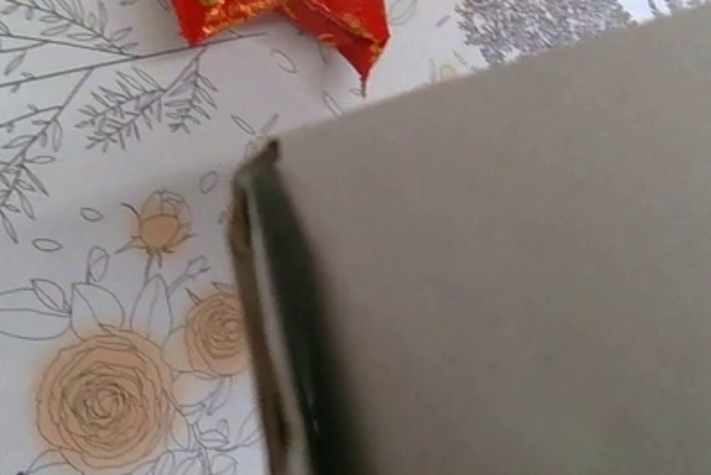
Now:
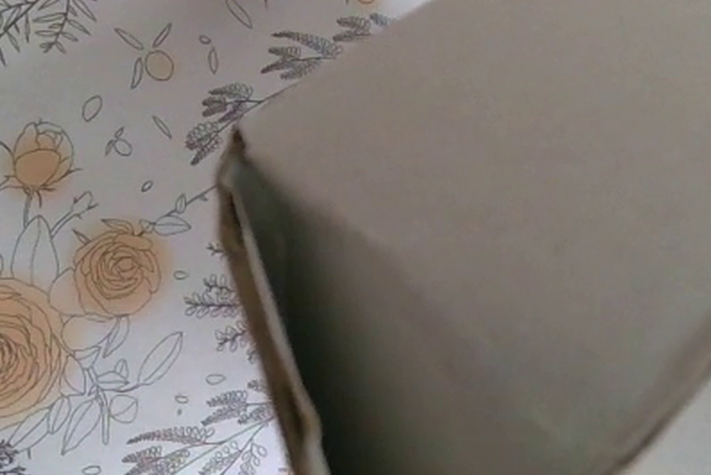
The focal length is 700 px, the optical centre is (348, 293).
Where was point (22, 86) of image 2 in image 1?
[152, 159]
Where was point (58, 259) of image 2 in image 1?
[172, 316]
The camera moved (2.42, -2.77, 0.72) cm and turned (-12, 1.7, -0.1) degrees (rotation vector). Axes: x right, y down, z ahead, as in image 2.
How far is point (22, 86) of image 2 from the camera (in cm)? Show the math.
Same point in image 1: (152, 159)
Lens distortion: small
Without the rotation = (152, 159) rotated by (12, -1.7, 0.1) degrees = (116, -4)
Disparity in x = 116 - 22 = 94 px
Pixels from centre = 116 - 348 = -232 px
Depth = (focal length * move right - pixels from centre * move ahead) / disparity = (700 * 2.42 - (-232) * 0.72) / 94 = (1694 - (-167.04)) / 94 = 1861.04 / 94 = 19.8 cm
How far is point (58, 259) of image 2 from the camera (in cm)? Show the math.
Same point in image 1: (172, 316)
Lens distortion: small
Without the rotation = (172, 316) rotated by (12, -1.7, 0.1) degrees = (147, 167)
Disparity in y = 167 - 259 = -92 px
Pixels from centre = 167 - 293 = -126 px
Depth = (focal length * move down - pixels from centre * move ahead) / disparity = (700 * (-2.77) - (-126) * 0.72) / (-92) = (-1939 - (-90.72)) / (-92) = -1848.28 / (-92) = 20.1 cm
